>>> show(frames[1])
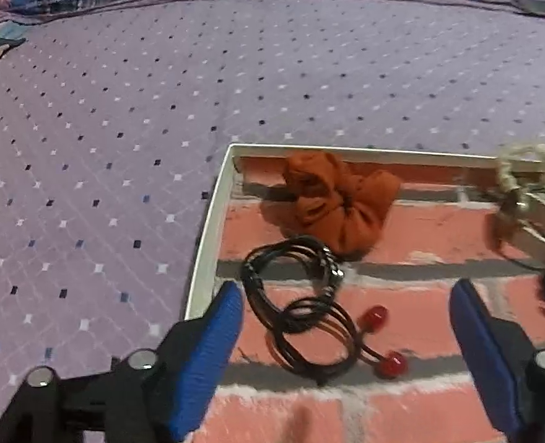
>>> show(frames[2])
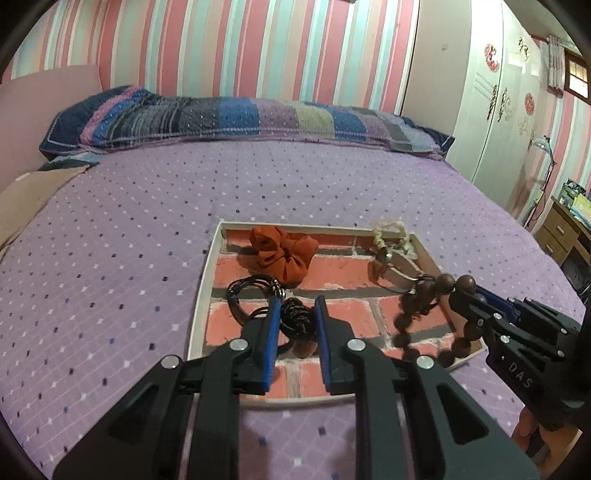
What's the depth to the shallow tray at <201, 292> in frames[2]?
0.222 m

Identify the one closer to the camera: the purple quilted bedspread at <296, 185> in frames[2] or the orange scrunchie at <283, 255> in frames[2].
the orange scrunchie

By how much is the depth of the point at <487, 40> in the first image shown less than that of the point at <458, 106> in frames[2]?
0.313 m

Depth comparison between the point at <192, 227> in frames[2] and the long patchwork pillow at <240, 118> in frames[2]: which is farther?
the long patchwork pillow at <240, 118> in frames[2]

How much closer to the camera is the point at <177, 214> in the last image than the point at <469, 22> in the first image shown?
0.296 m

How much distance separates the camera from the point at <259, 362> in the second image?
0.067 m

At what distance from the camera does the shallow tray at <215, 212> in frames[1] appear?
0.277 m

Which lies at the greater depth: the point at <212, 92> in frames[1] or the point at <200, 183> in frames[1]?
the point at <212, 92> in frames[1]

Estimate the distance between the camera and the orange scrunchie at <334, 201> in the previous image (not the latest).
0.272 m

